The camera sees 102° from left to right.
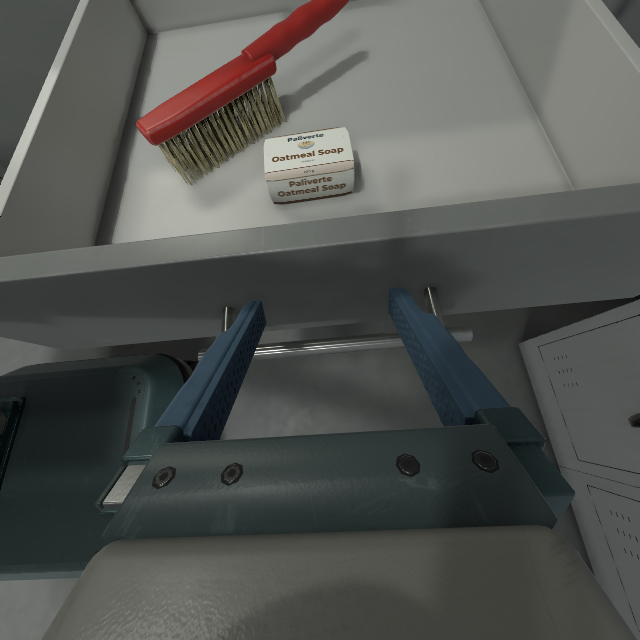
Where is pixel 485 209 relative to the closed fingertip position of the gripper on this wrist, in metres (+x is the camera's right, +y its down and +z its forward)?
(0.084, -0.050, -0.032)

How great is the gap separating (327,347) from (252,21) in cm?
55.3

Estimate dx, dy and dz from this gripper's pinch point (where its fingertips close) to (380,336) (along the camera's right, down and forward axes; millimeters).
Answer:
(40, 21, 18)

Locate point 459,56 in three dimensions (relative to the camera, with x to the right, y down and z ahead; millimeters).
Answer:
(184, -348, 340)

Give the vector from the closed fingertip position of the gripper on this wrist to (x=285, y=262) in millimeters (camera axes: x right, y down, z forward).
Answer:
(-24, -25, -18)

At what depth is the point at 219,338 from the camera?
12.8cm

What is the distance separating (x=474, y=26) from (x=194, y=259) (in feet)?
1.693

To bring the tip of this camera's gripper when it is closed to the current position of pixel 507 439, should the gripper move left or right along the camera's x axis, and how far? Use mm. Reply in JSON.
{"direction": "right", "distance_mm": 43}

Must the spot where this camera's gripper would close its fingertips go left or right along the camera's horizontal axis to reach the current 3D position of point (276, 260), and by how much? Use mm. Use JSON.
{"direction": "left", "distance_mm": 28}

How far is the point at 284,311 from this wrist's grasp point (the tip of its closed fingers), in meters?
0.065

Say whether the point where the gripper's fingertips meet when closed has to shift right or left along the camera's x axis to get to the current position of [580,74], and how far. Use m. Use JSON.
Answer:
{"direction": "right", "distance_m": 0.242}

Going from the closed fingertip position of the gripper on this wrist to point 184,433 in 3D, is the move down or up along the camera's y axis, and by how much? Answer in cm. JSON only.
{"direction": "down", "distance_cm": 4.4}

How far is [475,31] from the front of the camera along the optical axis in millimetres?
354

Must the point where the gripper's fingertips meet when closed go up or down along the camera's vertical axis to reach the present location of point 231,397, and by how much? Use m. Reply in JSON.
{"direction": "down", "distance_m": 0.042}

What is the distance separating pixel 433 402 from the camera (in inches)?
3.80

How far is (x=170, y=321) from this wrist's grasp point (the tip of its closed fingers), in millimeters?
148

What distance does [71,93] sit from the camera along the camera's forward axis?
0.280m

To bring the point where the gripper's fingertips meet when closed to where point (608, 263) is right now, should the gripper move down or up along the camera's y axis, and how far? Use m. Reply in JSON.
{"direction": "up", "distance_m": 0.031}

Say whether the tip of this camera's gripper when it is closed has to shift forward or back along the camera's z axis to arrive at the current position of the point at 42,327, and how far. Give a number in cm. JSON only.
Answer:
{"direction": "forward", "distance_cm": 5.1}

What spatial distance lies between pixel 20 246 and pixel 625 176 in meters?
0.514
